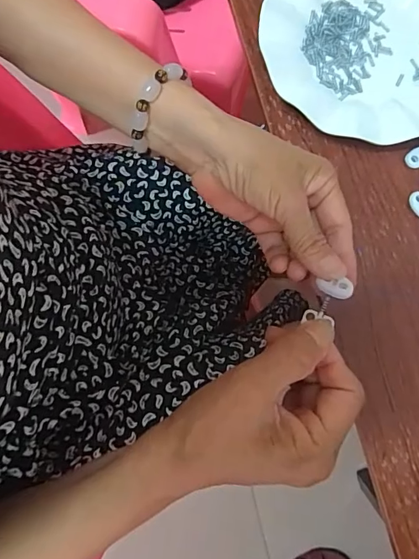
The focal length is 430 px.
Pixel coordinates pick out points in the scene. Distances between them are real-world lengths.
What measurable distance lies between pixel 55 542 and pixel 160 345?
19.3 cm

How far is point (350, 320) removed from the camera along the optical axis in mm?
344

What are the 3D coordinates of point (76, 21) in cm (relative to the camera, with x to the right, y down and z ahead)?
(-8.8, -17.2, 26.6)

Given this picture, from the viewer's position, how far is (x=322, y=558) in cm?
82.6

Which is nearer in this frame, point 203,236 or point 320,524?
point 203,236

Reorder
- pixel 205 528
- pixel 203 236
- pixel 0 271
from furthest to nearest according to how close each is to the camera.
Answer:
pixel 205 528
pixel 203 236
pixel 0 271

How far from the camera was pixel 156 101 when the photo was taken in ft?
0.839

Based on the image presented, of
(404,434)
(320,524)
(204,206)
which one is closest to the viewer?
(404,434)

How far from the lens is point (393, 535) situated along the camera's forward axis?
12.79 inches

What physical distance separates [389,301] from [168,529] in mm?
811

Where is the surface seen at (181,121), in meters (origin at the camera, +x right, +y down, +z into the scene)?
(-0.017, -0.099, 0.253)

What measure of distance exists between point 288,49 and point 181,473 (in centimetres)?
31.7

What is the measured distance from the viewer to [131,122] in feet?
0.892

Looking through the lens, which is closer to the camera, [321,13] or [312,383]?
[312,383]

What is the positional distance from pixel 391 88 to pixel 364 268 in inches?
6.18

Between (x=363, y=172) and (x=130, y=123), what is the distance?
0.194m

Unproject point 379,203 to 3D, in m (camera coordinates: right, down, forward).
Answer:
(0.141, -0.065, 0.337)

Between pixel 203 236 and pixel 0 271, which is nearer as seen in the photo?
pixel 0 271

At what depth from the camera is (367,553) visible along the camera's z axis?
805 millimetres

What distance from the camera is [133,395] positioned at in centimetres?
42.6

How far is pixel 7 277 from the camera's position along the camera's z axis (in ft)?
0.840

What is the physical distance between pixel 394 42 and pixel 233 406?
0.325 meters

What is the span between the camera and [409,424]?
331 millimetres
